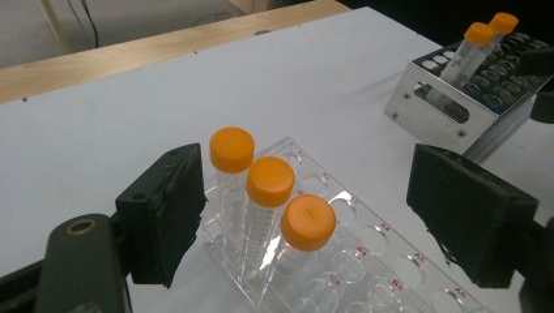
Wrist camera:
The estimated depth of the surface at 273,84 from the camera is 370 mm.
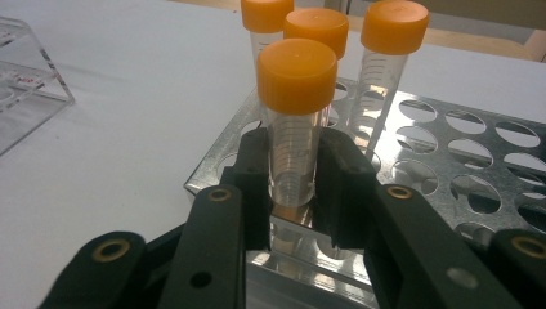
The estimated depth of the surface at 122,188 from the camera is 198 mm.
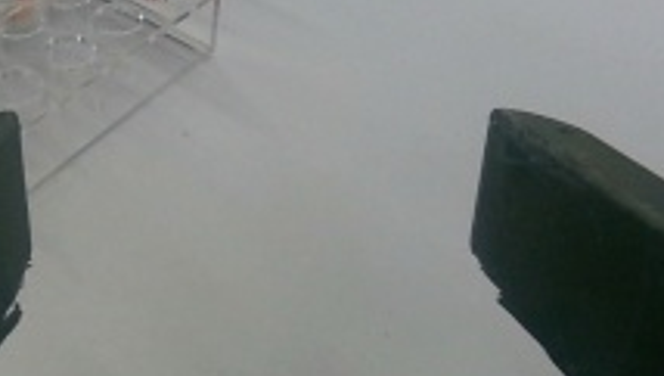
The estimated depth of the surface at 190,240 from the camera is 208 mm.
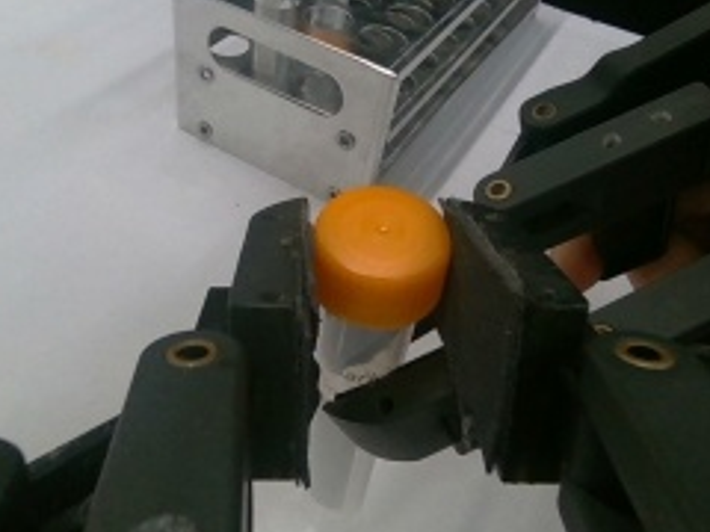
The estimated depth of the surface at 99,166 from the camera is 277 mm.
